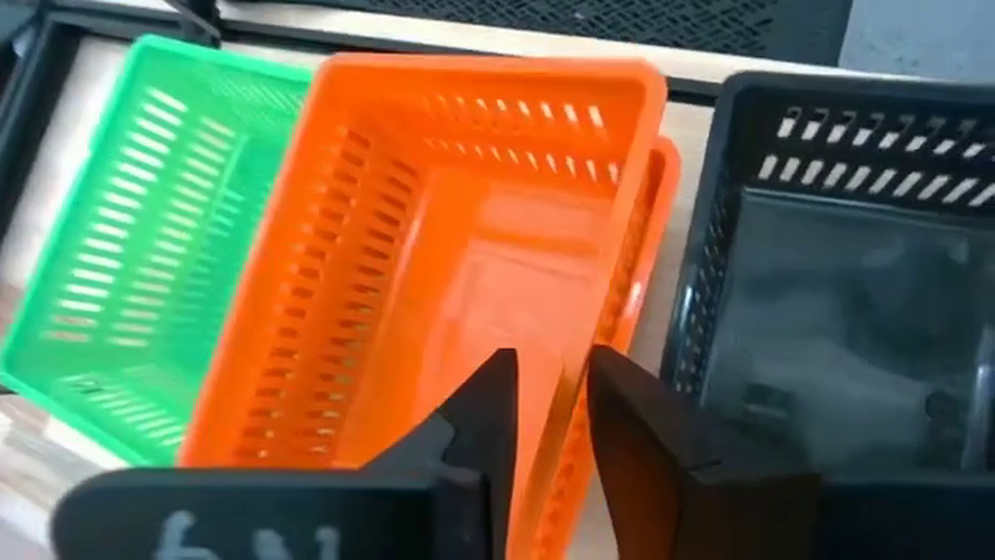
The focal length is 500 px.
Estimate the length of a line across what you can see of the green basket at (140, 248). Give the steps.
Actual span ~ 15.3 cm
Opposite edges: (78, 430), (213, 51)
Span in pixels = sqrt((213 - 78)**2 + (430 - 51)**2) = 402 px
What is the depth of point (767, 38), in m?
0.52
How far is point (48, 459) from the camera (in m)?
0.32
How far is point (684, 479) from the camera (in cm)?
6.2
